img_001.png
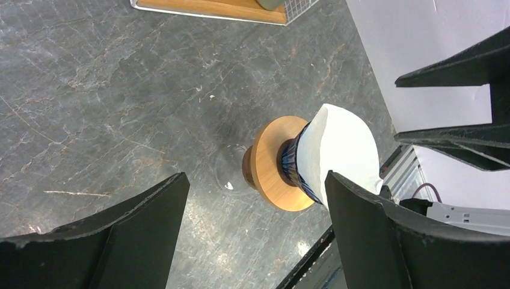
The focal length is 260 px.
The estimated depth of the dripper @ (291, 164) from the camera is 0.279 metres.
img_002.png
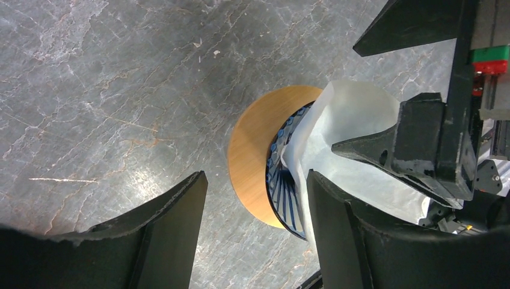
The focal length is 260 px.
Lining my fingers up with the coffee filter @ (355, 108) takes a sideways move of 0.061 metres right.
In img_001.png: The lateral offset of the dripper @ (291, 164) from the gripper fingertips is 0.036 metres right.
